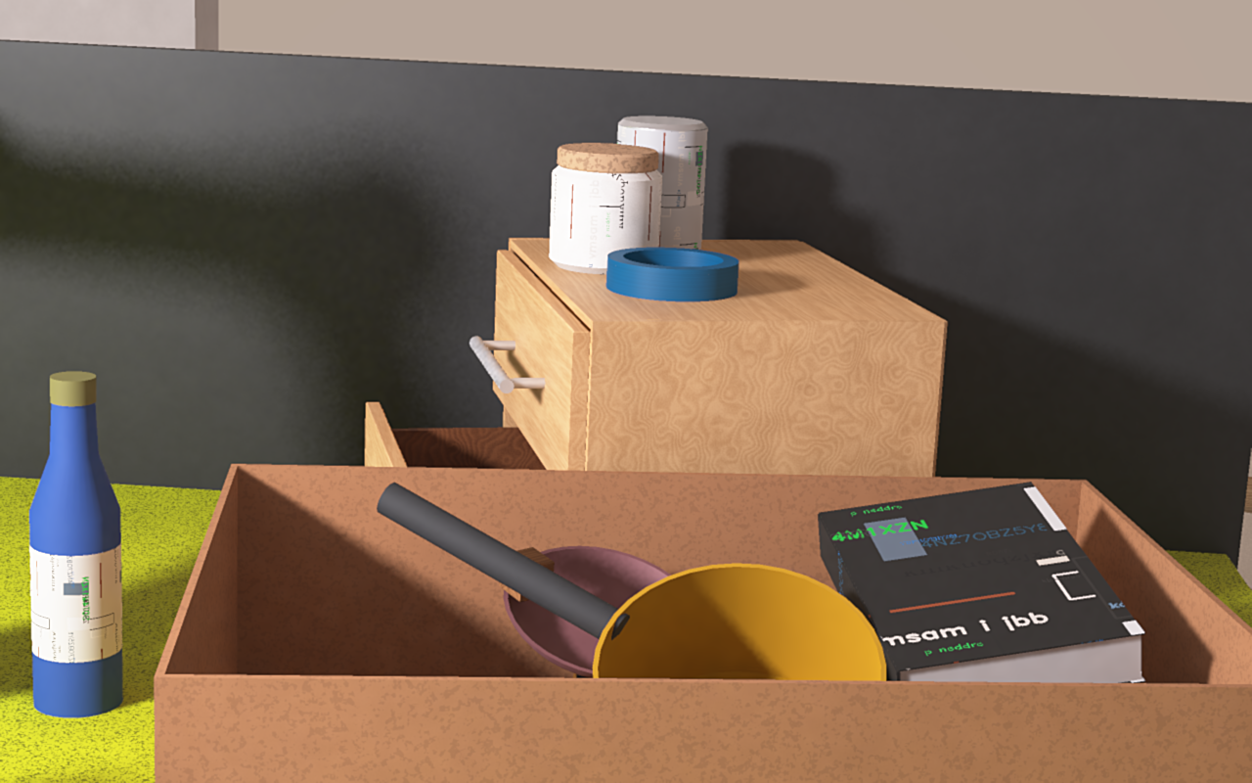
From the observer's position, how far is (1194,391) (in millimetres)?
1862

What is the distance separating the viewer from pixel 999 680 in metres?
1.19

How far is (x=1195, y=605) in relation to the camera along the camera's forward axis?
49.03 inches

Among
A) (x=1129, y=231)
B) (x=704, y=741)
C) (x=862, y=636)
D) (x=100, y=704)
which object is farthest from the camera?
(x=1129, y=231)

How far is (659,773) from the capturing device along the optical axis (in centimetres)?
106.1

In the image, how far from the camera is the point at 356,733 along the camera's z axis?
3.416 feet

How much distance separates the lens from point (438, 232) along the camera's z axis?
6.164ft

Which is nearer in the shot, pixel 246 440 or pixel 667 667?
pixel 667 667

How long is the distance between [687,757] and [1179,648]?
0.38 m

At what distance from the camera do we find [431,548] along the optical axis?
4.706 feet

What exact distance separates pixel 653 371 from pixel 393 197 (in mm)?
510

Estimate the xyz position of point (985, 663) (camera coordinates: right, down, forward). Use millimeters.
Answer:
(205, 155, 1180)

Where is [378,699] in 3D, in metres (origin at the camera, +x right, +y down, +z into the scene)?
(-0.125, 0.154, 1.038)

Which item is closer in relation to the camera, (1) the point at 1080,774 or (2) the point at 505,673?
(1) the point at 1080,774

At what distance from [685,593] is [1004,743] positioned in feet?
0.84

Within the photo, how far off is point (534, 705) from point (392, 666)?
42.4cm

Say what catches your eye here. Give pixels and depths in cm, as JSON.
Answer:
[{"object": "bottle", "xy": [75, 564], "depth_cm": 137.9}]

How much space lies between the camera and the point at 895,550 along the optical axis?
1.31m
